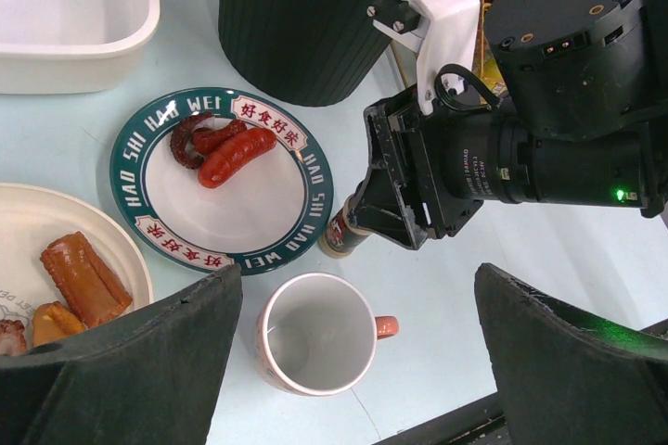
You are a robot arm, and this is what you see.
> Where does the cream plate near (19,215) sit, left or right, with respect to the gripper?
left
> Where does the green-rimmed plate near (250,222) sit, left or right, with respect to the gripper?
left
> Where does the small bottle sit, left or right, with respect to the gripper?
left
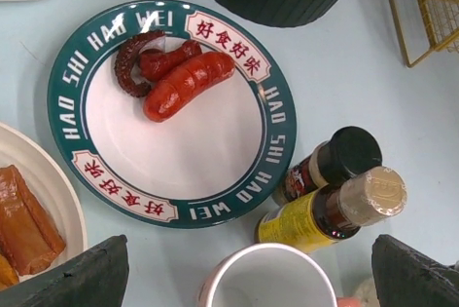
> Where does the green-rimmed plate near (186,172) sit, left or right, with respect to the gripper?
left
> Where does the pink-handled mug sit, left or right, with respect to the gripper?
right
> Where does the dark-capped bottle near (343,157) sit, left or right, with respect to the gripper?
right
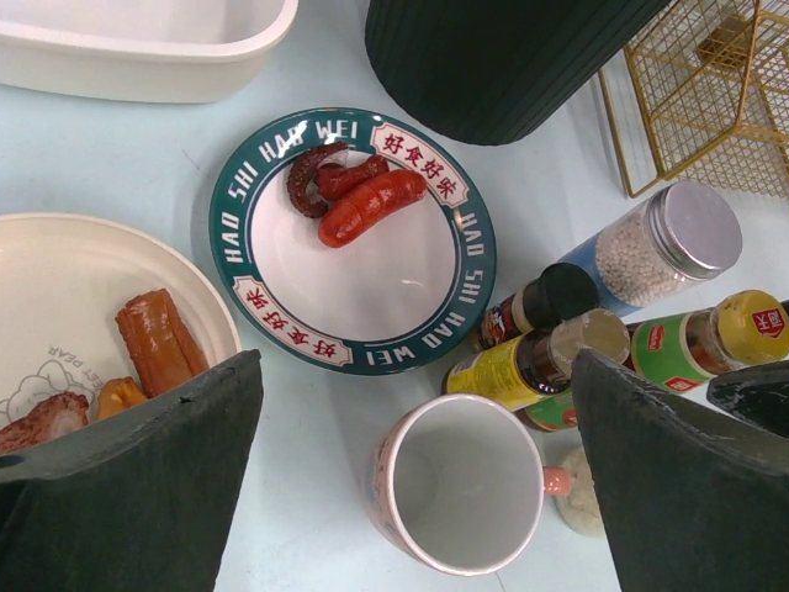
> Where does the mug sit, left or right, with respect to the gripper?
right
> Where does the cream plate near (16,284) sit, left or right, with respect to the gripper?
left
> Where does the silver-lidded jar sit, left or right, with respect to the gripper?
right
